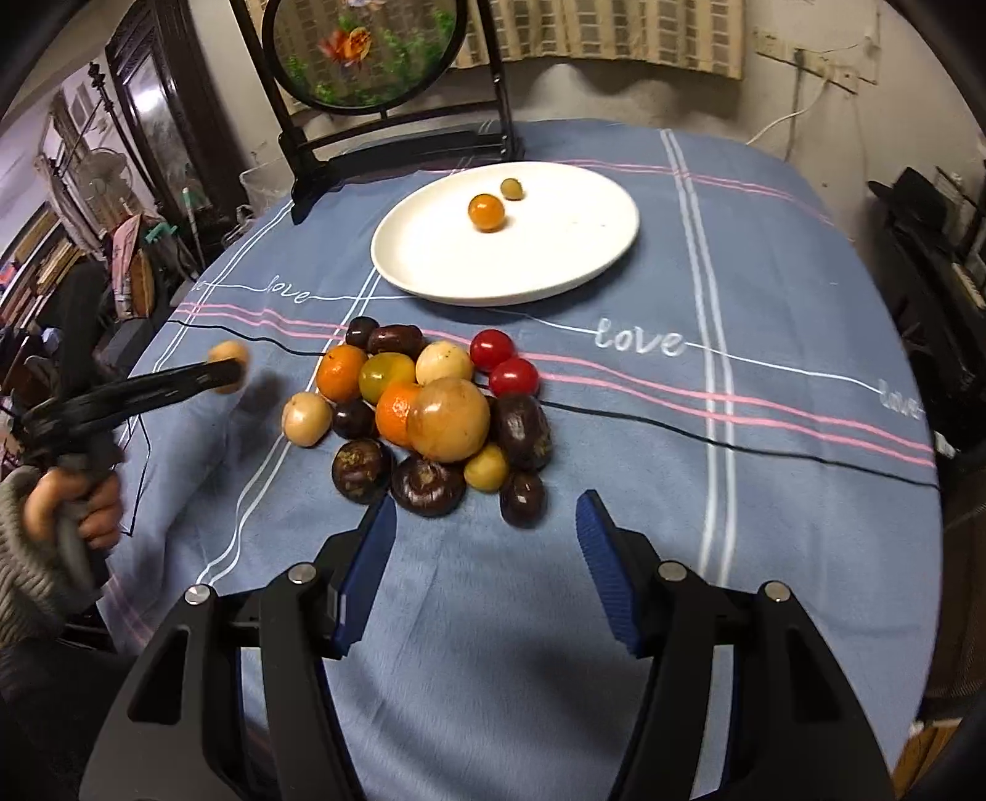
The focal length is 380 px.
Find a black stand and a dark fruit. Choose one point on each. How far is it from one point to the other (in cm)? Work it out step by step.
Black stand: pixel (316, 176), depth ≈ 50.1 cm
Dark fruit: pixel (429, 488), depth ≈ 20.9 cm
Difference in the image plane ≈ 49.4 cm
Depth difference = 50.1 - 20.9 = 29.2 cm
Distance = sqrt(difference in the image plane^2 + depth difference^2) = sqrt(49.4^2 + 29.2^2) = 57.4 cm
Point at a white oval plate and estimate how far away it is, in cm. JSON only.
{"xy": [577, 220], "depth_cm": 34.5}
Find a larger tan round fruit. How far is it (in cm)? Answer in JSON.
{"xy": [306, 418], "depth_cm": 25.0}
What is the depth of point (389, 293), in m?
0.338
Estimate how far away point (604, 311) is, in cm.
27.6
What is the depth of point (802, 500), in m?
0.163
